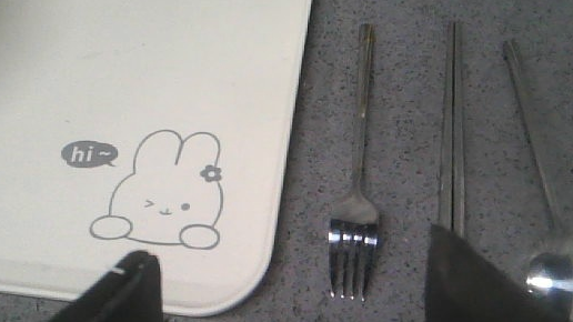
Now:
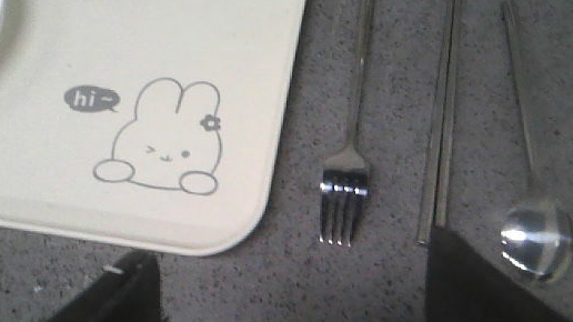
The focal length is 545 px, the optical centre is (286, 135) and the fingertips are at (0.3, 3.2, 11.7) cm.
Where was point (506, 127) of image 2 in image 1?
[520, 166]
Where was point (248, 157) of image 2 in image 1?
[250, 207]
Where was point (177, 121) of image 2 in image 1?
[176, 173]
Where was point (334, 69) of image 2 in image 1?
[337, 114]
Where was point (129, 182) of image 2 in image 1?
[126, 239]
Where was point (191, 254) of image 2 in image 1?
[193, 314]
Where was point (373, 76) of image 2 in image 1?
[377, 119]
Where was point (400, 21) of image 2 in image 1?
[400, 65]
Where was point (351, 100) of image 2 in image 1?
[355, 144]
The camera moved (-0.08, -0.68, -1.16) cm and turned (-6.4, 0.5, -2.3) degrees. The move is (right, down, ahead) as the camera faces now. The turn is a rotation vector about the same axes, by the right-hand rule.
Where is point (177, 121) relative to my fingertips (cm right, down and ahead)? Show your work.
Match in image 1: (176, 173)
Lens distortion: small
Corrected for the turn = (176, 173) rotated by (6.4, -0.5, 2.3) degrees = (171, 108)
Disparity in y = 108 - 121 = -13 px
Pixels from centre = 108 - 135 = -27 px
Depth = (focal length * move down - pixels from centre * move ahead) / disparity = (545 * (-0.68) - (-27) * (-1.16)) / (-13) = (-370.6 - 31.32) / (-13) = -401.92 / (-13) = 30.9 cm
Right of the camera = (x - centre x) * depth / focal length = (177 - 286) * 30.9 / 545 = -6.2 cm
Down from the camera = (y - centre y) * depth / focal length = (121 - 135) * 30.9 / 545 = -0.8 cm
From the fingertips = (right, down, depth) - fingertips = (-6.2, -0.8, 30.9) - (0.3, 3.2, 11.7) = (-6.5, -4.0, 19.2) cm
Would the fingertips close on that exact spot? no
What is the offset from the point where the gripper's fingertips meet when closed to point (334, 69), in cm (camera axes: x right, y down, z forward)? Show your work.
Match in image 1: (337, 114)
Lens distortion: small
Corrected for the turn = (337, 114) rotated by (6.4, -0.5, 2.3) degrees = (335, 55)
Disparity in y = 55 - 69 = -14 px
Pixels from centre = 55 - 135 = -80 px
Depth = (focal length * move down - pixels from centre * move ahead) / disparity = (545 * (-0.68) - (-80) * (-1.16)) / (-14) = (-370.6 - 92.8) / (-14) = -463.4 / (-14) = 33.1 cm
Right of the camera = (x - centre x) * depth / focal length = (334 - 286) * 33.1 / 545 = 2.9 cm
Down from the camera = (y - centre y) * depth / focal length = (69 - 135) * 33.1 / 545 = -4.0 cm
From the fingertips = (right, down, depth) - fingertips = (2.9, -4.0, 33.1) - (0.3, 3.2, 11.7) = (2.6, -7.2, 21.4) cm
Would the fingertips close on that exact spot? no
